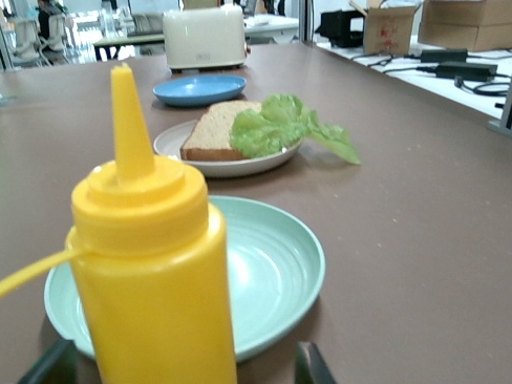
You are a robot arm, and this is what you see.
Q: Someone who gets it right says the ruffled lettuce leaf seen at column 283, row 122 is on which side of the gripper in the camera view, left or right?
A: right
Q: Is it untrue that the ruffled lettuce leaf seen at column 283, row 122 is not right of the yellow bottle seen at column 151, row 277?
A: yes
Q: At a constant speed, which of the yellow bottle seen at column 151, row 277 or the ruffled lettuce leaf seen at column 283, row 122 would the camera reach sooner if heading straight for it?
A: the yellow bottle
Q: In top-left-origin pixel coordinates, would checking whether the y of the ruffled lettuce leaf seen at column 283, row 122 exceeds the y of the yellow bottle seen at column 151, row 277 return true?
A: no
